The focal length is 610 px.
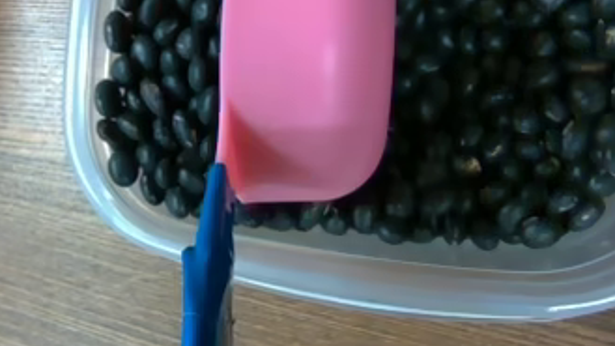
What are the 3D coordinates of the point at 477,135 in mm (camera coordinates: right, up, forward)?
(47, 10, 181)

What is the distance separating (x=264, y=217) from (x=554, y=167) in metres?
0.080

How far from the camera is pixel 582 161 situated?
0.568 ft

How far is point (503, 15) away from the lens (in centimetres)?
18.6

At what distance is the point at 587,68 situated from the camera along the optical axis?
0.173m

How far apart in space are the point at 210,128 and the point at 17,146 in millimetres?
134

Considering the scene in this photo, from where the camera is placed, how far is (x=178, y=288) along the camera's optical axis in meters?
0.235

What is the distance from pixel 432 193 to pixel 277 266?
0.166 ft

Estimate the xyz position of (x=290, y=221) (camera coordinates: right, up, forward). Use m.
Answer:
(-0.005, -0.014, 0.174)

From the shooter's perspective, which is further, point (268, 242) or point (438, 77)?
point (438, 77)

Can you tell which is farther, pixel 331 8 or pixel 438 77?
pixel 438 77

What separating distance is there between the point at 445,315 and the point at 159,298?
0.129 metres

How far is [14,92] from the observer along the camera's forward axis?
0.253 m

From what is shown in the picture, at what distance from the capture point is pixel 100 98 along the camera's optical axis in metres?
0.163

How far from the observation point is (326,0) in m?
0.128

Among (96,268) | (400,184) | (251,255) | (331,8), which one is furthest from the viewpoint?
(96,268)

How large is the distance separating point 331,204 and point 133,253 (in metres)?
0.103

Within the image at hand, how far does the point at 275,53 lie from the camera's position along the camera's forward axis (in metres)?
0.128

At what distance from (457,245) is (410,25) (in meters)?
0.067

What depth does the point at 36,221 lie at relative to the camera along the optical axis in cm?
25.0

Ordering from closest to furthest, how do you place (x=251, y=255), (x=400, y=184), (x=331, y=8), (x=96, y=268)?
(x=331, y=8) < (x=251, y=255) < (x=400, y=184) < (x=96, y=268)

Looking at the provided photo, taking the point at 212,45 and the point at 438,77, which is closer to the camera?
the point at 212,45

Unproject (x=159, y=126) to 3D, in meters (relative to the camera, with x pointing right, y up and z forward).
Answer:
(-0.041, 0.013, 0.166)
